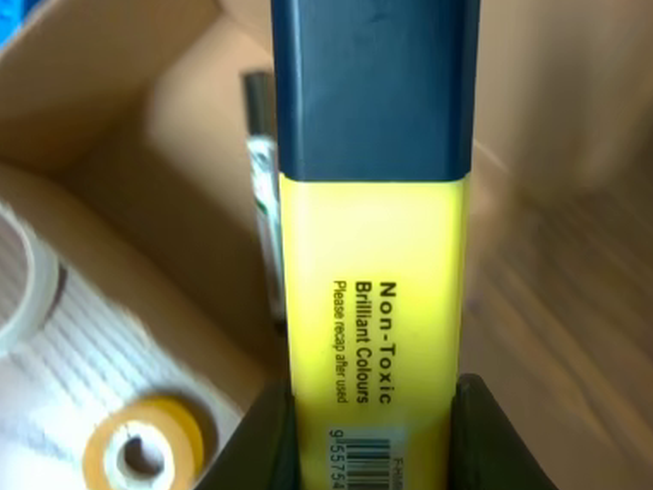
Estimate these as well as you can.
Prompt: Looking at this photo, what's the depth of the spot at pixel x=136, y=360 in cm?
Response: 30.4 centimeters, roughly.

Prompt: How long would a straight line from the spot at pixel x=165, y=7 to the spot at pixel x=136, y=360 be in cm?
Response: roughly 17.9 centimeters

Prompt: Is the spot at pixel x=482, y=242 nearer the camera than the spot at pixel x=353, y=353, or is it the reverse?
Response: Closer: the spot at pixel x=353, y=353

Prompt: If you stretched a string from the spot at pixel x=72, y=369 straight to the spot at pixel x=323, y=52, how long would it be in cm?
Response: About 29.1 centimeters.

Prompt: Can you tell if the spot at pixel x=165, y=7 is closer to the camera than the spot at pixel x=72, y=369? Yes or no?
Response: Yes.

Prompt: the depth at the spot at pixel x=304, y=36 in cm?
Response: Looks like 6.1 centimeters.

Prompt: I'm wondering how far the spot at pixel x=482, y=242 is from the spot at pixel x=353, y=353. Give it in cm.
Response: Best guess: 24.2 centimeters.

